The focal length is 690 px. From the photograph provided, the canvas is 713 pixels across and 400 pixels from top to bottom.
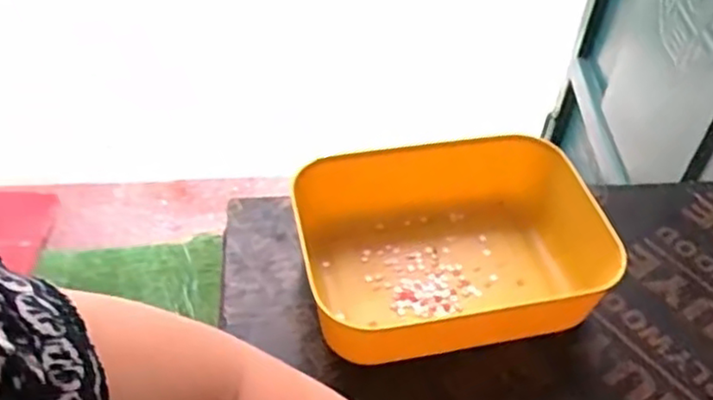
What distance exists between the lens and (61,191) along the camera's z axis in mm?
1716

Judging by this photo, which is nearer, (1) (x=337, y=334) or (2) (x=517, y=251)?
(1) (x=337, y=334)

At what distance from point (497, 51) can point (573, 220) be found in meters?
0.791

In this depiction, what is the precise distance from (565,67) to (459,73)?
1.108ft

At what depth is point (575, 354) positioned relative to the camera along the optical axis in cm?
43.3

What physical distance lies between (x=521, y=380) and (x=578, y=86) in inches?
39.30

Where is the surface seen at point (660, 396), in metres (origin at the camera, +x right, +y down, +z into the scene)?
(0.184, 0.119, 0.417)

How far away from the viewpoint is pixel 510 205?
1.656 feet

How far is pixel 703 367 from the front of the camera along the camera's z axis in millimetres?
434

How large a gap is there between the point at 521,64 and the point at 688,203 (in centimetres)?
83.4

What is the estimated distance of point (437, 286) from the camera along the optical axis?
46.4 centimetres

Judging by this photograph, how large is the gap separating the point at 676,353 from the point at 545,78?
41.49 inches

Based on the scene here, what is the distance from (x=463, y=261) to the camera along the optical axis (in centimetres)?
47.7

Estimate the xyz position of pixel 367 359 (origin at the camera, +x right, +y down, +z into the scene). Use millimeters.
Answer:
(6, 93, 402)

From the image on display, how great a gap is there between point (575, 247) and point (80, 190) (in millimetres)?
1477

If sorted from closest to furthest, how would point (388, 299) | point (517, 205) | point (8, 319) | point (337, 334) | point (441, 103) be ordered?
point (8, 319)
point (337, 334)
point (388, 299)
point (517, 205)
point (441, 103)

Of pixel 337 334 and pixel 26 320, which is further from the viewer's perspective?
pixel 337 334

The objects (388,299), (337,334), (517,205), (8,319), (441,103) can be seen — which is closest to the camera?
(8,319)

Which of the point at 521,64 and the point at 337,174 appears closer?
the point at 337,174

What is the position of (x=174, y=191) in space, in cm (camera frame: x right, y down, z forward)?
(-44.7, -2.0, 169.9)

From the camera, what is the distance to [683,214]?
52.7 centimetres

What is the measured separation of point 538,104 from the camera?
1.473 m

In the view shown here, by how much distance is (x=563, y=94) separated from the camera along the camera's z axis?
144.5 cm
